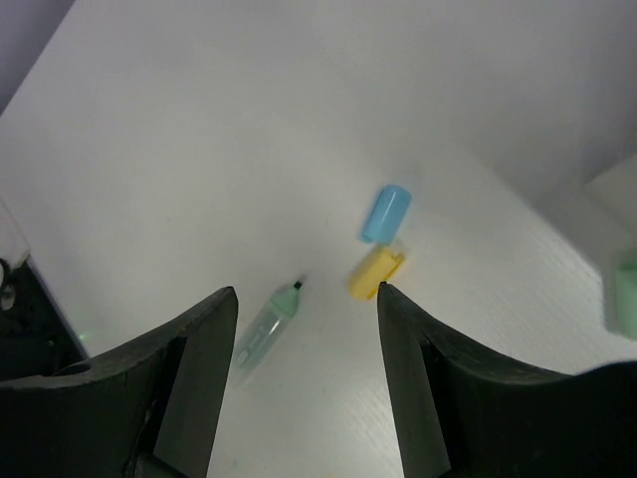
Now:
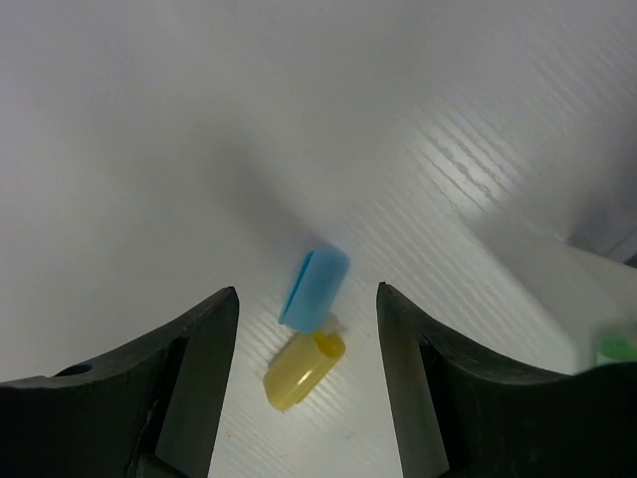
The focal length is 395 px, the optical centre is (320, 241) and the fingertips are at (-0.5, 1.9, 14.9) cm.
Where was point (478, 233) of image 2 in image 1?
[513, 183]
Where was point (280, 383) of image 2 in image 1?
[359, 281]
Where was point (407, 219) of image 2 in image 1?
[456, 172]
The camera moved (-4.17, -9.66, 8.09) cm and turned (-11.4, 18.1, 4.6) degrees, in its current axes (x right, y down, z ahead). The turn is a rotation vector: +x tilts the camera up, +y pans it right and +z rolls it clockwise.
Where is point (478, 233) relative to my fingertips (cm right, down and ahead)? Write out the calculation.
Match in image 1: (513, 183)
Lens distortion: small
Corrected for the turn = (513, 183) rotated by (11.4, -18.1, -4.6) degrees = (373, 98)
Disparity in y = 98 - 233 = -135 px
Pixels from centre = 98 - 241 = -143 px
Depth = (focal length * move down - pixels from centre * move ahead) / disparity = (395 * (-9.66) - (-143) * 8.09) / (-135) = (-3815.7 - (-1156.87)) / (-135) = -2658.83 / (-135) = 19.7 cm
Right of the camera = (x - centre x) * depth / focal length = (478 - 320) * 19.7 / 395 = 7.9 cm
Down from the camera = (y - centre y) * depth / focal length = (233 - 241) * 19.7 / 395 = -0.4 cm
From the fingertips = (right, down, depth) - fingertips = (7.9, -0.4, 19.7) - (-0.5, 1.9, 14.9) = (8.4, -2.3, 4.8) cm
Between the fingers? no
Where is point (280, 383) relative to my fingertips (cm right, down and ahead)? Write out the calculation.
Match in image 1: (359, 281)
Lens distortion: small
Corrected for the turn = (359, 281) rotated by (11.4, -18.1, -4.6) degrees = (232, 203)
Disparity in y = 203 - 383 = -180 px
Pixels from centre = 203 - 241 = -38 px
Depth = (focal length * move down - pixels from centre * move ahead) / disparity = (395 * (-9.66) - (-38) * 8.09) / (-180) = (-3815.7 - (-307.42)) / (-180) = -3508.28 / (-180) = 19.5 cm
Right of the camera = (x - centre x) * depth / focal length = (280 - 320) * 19.5 / 395 = -2.0 cm
Down from the camera = (y - centre y) * depth / focal length = (383 - 241) * 19.5 / 395 = 7.0 cm
From the fingertips = (right, down, depth) - fingertips = (-2.0, 7.0, 19.5) - (-0.5, 1.9, 14.9) = (-1.5, 5.1, 4.6) cm
Between the fingers? no
